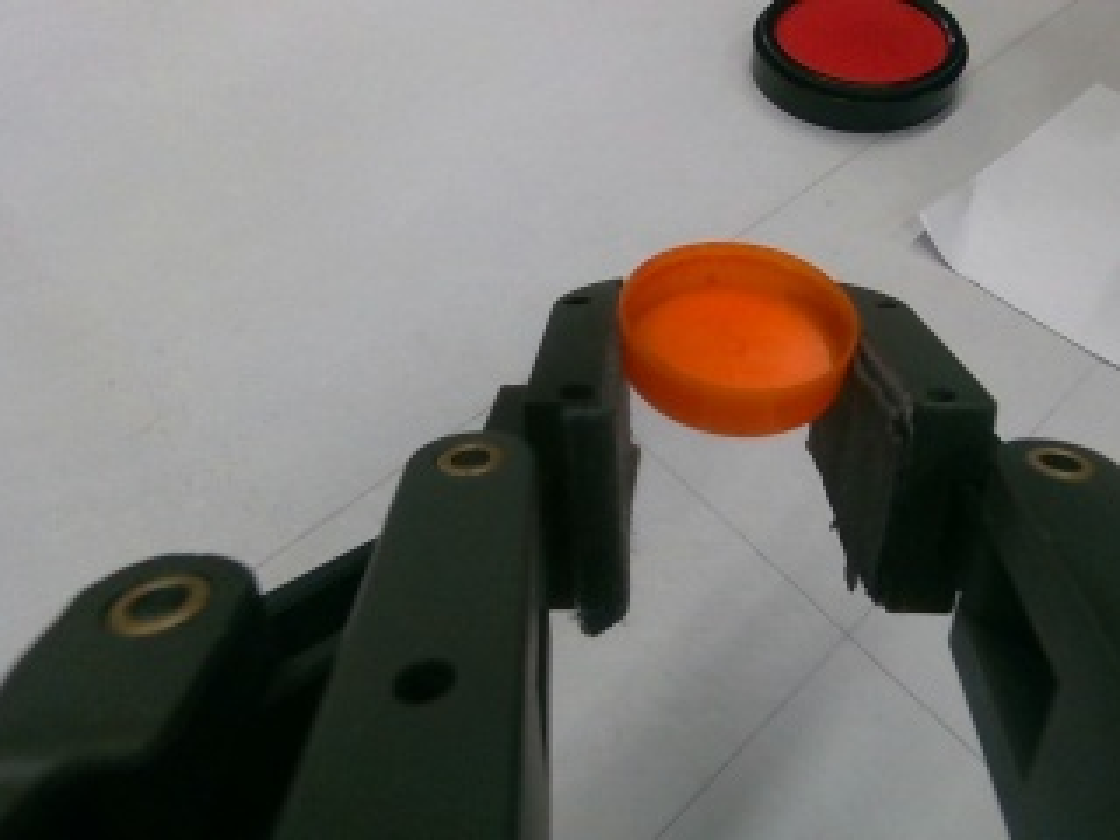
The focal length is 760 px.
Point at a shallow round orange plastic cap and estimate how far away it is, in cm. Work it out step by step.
Pixel: (736, 316)
Opposite edges: (624, 339), (855, 339)
Size in the image = 855 - 624 = 231 px
True size ≈ 2.4 cm
Depth = focal length * true size / size in the image = 760 * 2.4 / 231 = 7.9 cm
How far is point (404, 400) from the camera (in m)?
0.179
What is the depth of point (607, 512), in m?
0.075
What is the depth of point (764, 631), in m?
0.149
